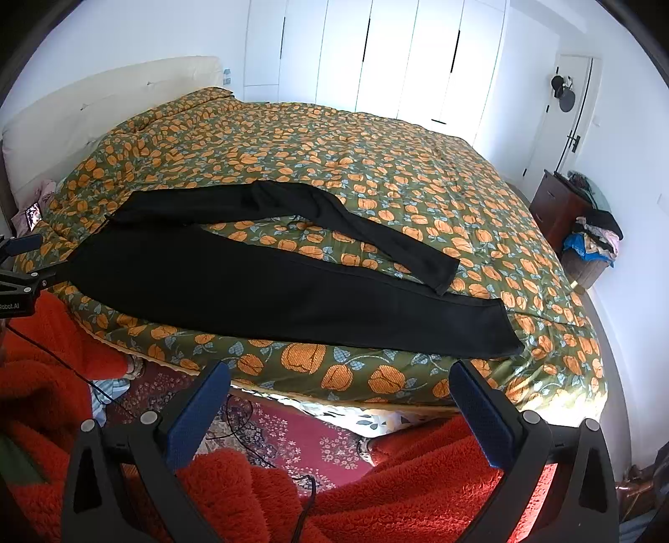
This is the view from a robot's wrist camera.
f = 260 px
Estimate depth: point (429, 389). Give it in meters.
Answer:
Approximately 0.286 meters.
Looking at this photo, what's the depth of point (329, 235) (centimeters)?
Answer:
Approximately 48.0 centimeters.
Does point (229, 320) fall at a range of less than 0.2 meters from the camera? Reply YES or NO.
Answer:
NO.
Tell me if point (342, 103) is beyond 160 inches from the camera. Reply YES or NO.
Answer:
NO.
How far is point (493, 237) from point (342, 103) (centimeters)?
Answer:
Approximately 215.0 centimeters.
